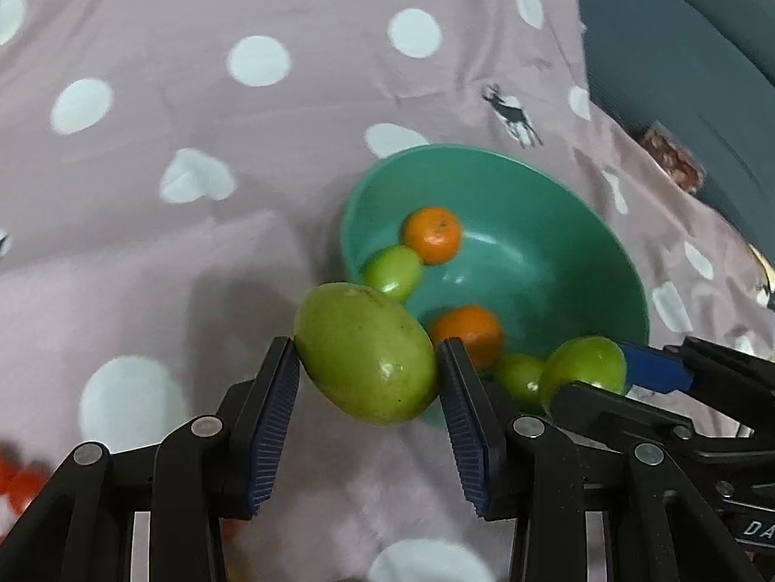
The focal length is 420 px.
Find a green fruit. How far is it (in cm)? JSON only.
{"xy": [364, 350], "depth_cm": 10.0}
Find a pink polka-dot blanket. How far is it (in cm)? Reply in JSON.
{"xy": [105, 140], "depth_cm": 31.3}
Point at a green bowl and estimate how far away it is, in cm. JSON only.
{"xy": [536, 258], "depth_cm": 32.1}
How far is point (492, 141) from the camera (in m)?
0.463
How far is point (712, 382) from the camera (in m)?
0.130
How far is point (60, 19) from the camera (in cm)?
30.4
